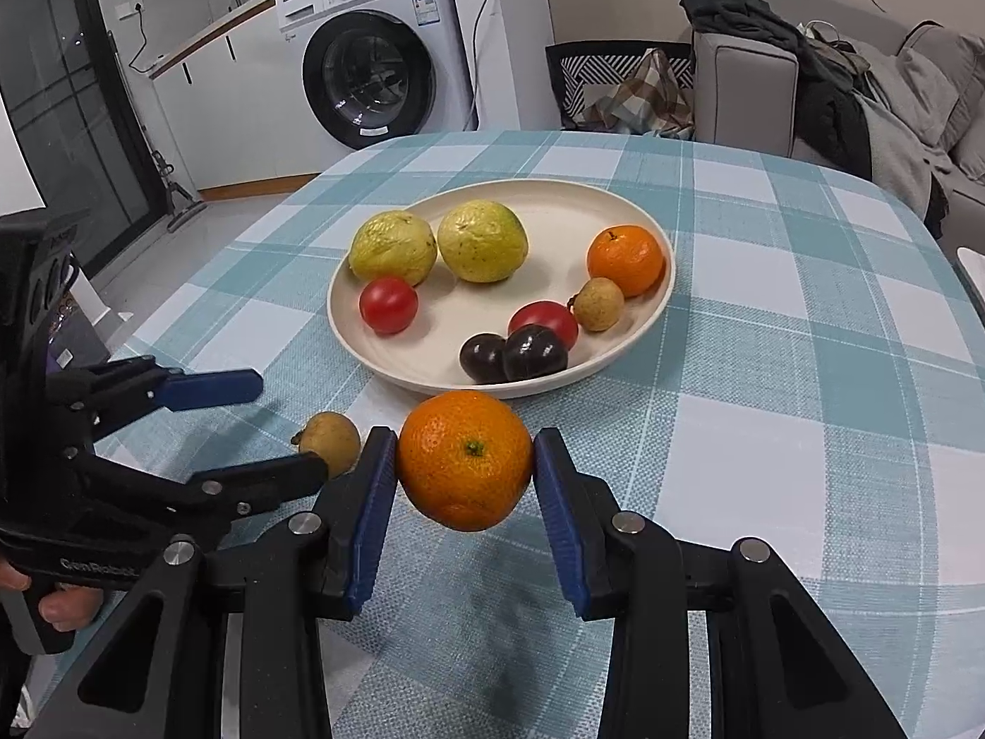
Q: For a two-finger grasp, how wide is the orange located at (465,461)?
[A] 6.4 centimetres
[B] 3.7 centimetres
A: [B] 3.7 centimetres
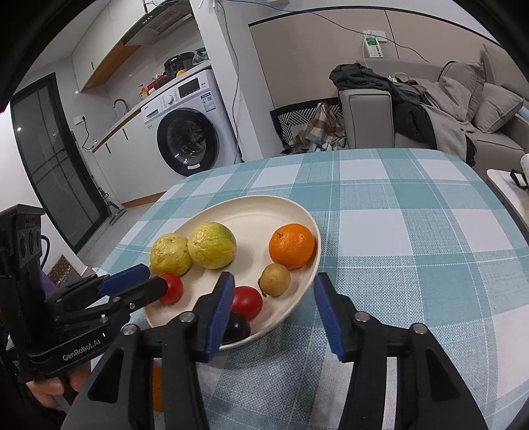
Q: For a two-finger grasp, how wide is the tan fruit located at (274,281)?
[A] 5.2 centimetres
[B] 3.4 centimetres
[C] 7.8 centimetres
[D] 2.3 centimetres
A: [D] 2.3 centimetres
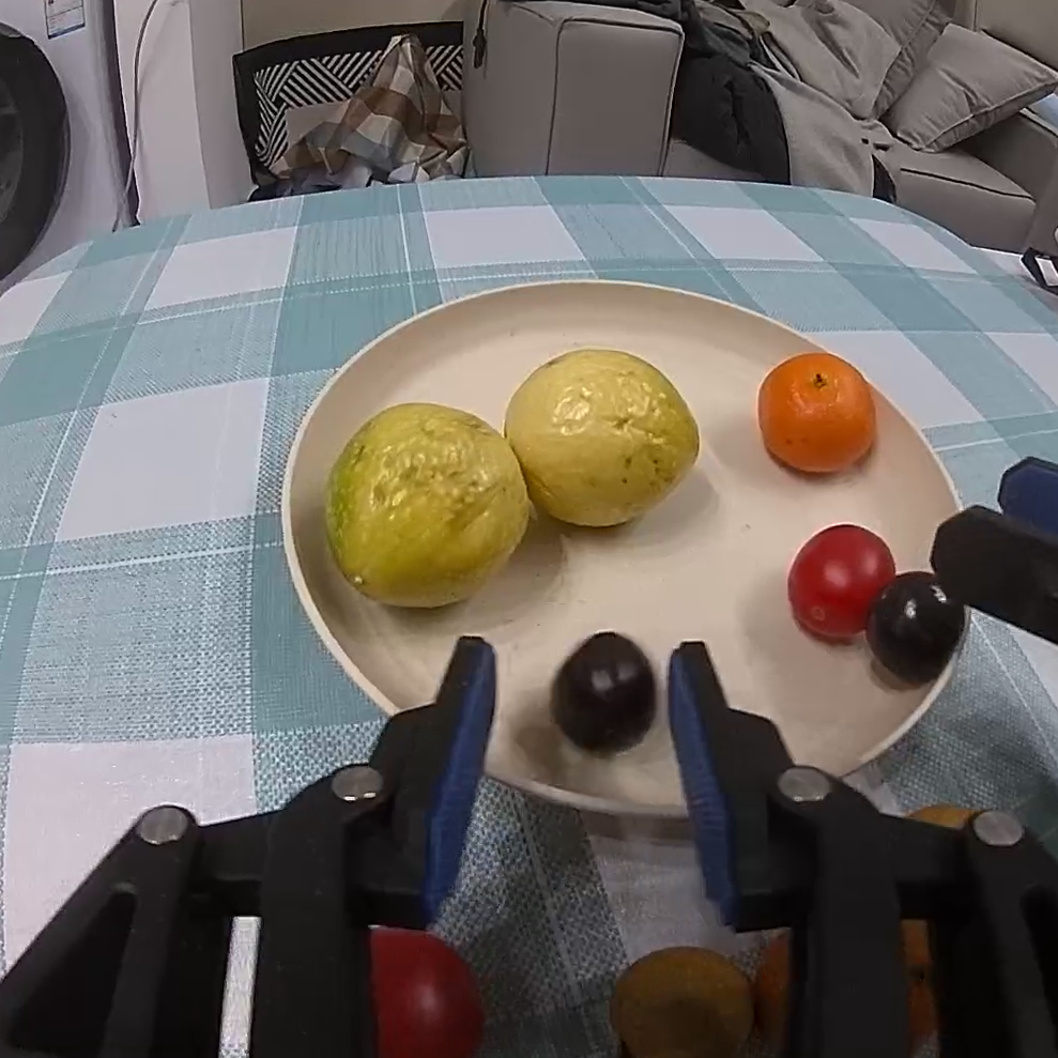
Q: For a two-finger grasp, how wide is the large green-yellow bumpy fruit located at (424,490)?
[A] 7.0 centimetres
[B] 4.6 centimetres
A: [B] 4.6 centimetres
